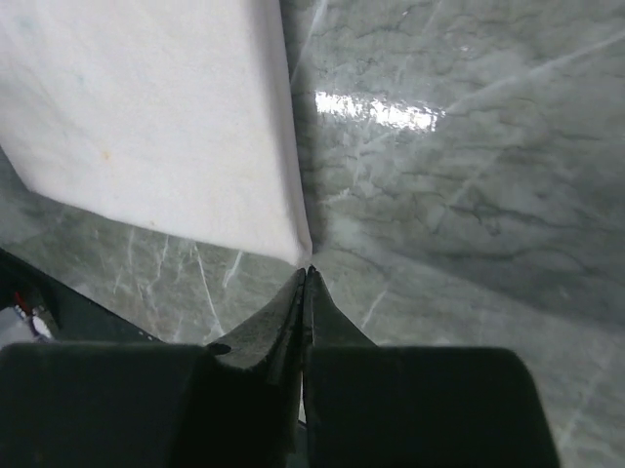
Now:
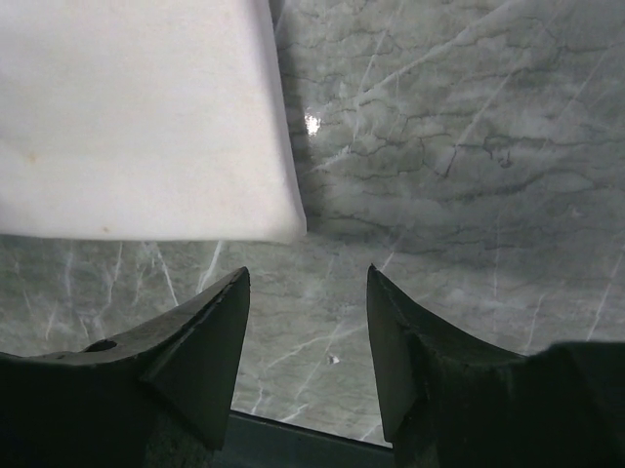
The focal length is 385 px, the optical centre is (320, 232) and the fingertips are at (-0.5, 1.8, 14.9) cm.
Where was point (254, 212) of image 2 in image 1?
[263, 233]
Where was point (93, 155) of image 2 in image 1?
[144, 162]
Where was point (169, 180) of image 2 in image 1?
[197, 194]
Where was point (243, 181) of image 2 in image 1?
[256, 206]
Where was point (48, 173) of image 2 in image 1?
[113, 170]
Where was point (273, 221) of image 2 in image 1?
[278, 244]
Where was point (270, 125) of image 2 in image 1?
[276, 163]
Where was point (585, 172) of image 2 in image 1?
[576, 255]
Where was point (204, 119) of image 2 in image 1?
[228, 148]
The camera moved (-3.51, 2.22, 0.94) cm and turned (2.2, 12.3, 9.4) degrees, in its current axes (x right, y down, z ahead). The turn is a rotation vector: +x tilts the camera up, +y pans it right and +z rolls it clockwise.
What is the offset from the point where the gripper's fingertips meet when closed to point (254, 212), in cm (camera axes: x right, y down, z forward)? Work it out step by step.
Same point in image 1: (263, 233)
Lens distortion: small
With the camera's turn undone = (263, 233) rotated by (-2.2, -12.3, -9.4) degrees = (177, 265)
Parallax in x = 177 - 254 = -77 px
Pixels from centre = 177 - 320 = -143 px
Depth = (focal length * move right - pixels from centre * move ahead) / parallax = (385 * (-3.51) - (-143) * 0.94) / (-77) = (-1351.35 - (-134.42)) / (-77) = -1216.93 / (-77) = 15.8 cm
Right of the camera = (x - centre x) * depth / focal length = (254 - 320) * 15.8 / 385 = -2.7 cm
Down from the camera = (y - centre y) * depth / focal length = (212 - 232) * 15.8 / 385 = -0.8 cm
From the fingertips = (right, down, depth) - fingertips = (-2.7, -0.8, 15.8) - (-0.5, 1.8, 14.9) = (-2.2, -2.6, 0.9) cm
Between the fingers? no
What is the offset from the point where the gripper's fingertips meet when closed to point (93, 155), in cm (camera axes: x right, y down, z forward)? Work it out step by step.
Same point in image 1: (144, 162)
Lens distortion: small
With the camera's turn undone = (144, 162) rotated by (-2.2, -12.3, -9.4) degrees = (23, 209)
Parallax in x = 23 - 93 = -70 px
Pixels from centre = 23 - 320 = -297 px
Depth = (focal length * move right - pixels from centre * move ahead) / parallax = (385 * (-3.51) - (-297) * 0.94) / (-70) = (-1351.35 - (-279.18)) / (-70) = -1072.17 / (-70) = 15.3 cm
Right of the camera = (x - centre x) * depth / focal length = (93 - 320) * 15.3 / 385 = -9.0 cm
Down from the camera = (y - centre y) * depth / focal length = (155 - 232) * 15.3 / 385 = -3.1 cm
From the fingertips = (right, down, depth) - fingertips = (-9.0, -3.1, 15.3) - (-0.5, 1.8, 14.9) = (-8.5, -4.9, 0.4) cm
Between the fingers? no
